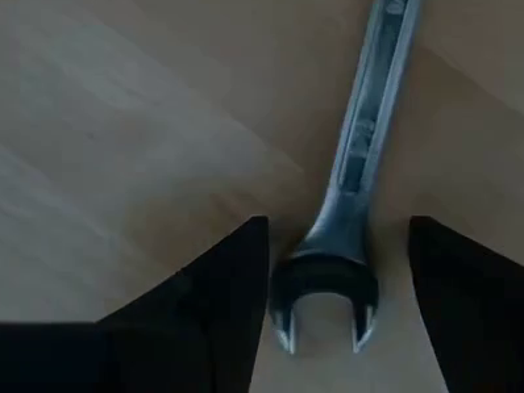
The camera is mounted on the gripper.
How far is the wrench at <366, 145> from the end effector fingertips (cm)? approximately 2.3 centimetres
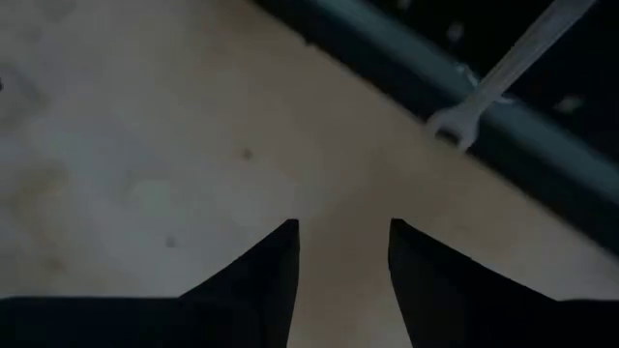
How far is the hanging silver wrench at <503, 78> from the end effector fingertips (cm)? approximately 10.6 centimetres
